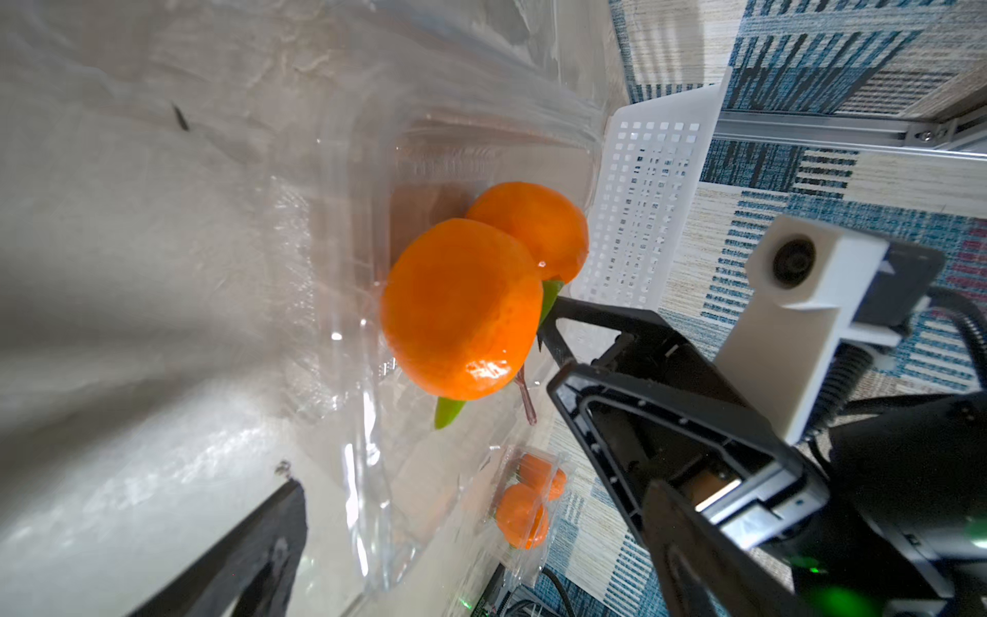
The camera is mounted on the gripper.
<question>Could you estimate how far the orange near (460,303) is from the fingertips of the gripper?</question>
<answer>approximately 5.2 centimeters</answer>
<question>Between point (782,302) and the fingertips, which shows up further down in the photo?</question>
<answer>the fingertips</answer>
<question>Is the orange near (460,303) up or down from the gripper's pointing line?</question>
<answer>up</answer>
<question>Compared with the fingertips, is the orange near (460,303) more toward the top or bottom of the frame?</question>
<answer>top</answer>
